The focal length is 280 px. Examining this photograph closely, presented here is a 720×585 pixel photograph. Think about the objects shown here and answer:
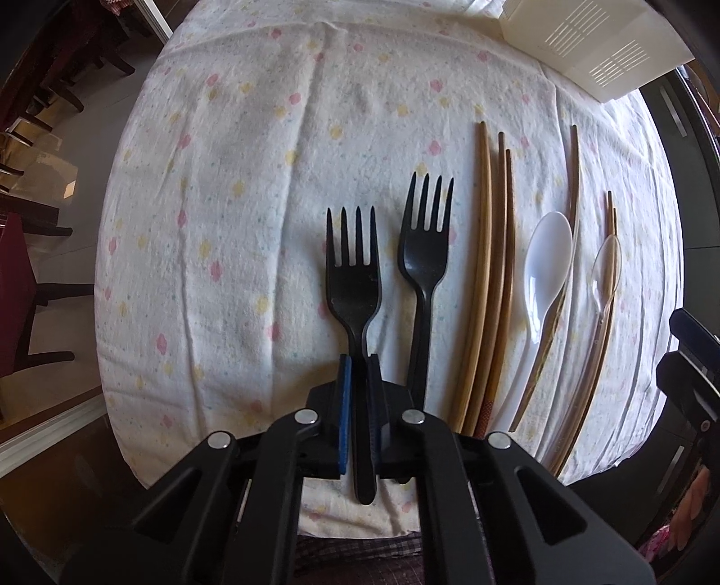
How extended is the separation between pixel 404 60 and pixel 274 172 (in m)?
0.115

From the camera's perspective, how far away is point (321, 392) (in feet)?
0.315

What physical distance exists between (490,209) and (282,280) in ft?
0.375

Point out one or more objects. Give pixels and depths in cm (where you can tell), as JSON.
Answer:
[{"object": "white spoon", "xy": [545, 266], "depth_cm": 13.6}, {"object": "clear spoon", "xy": [605, 270]}, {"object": "flowered tablecloth", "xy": [252, 203], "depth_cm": 12.7}, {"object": "single chopstick", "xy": [574, 180], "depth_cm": 13.8}]

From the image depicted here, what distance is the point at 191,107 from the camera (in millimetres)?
122

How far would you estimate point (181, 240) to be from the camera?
0.411 feet

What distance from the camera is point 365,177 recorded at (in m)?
0.131

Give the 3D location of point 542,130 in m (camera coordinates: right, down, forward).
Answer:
(0.130, -0.116, 0.136)

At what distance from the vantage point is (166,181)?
0.405 feet

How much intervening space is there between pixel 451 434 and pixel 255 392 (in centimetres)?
10.1

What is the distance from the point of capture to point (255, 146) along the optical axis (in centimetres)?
12.6

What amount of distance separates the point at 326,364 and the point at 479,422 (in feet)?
0.313

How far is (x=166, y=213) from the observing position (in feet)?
0.408

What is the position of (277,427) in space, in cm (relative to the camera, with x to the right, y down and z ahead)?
(-2.4, 3.9, 7.3)

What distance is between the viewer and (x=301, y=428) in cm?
7.3
